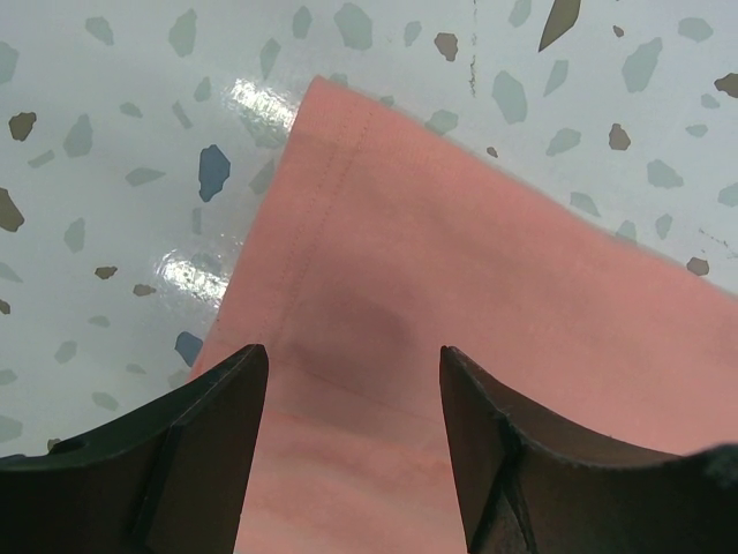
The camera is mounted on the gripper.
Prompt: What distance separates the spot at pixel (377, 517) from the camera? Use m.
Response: 0.199 m or so.

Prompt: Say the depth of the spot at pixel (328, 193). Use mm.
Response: Approximately 176 mm.

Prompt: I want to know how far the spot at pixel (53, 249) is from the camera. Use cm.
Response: It's 17.9 cm away.

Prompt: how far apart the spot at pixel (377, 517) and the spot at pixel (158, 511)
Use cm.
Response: About 14.9 cm apart.

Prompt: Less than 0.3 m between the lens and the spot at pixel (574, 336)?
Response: Yes.

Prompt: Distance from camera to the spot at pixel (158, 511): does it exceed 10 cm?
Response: No.

